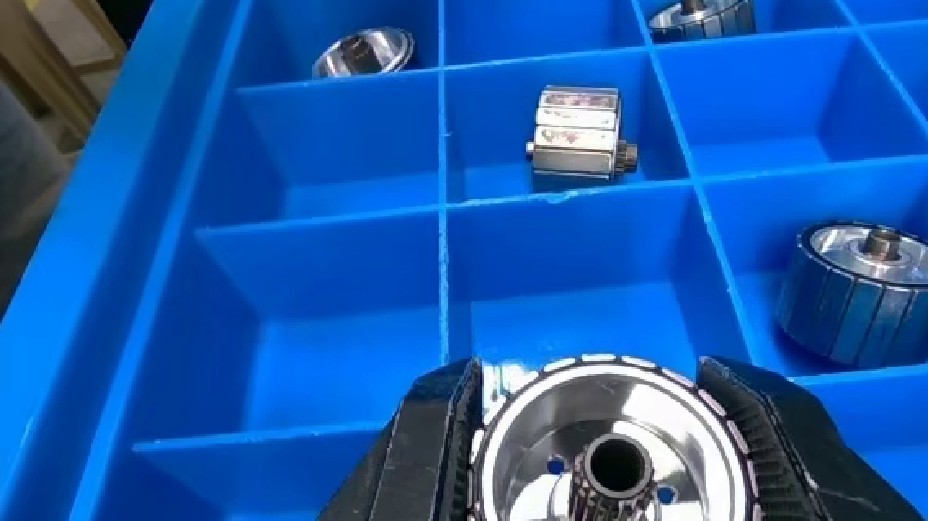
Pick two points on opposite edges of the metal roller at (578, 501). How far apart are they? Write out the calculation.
True span ≈ 3.4 cm
Opposite edges: (471, 501), (755, 501)
Apparent span = 755 - 471 = 284 px
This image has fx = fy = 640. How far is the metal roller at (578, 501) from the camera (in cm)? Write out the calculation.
Depth = focal length × true span / apparent span = 640 × 3.4 / 284 = 7.7 cm
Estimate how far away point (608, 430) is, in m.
0.087
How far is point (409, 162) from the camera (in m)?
0.174
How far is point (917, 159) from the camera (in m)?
0.132
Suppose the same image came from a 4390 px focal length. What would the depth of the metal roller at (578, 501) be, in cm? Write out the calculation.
Depth = focal length × true span / apparent span = 4390 × 3.4 / 284 = 52.6 cm
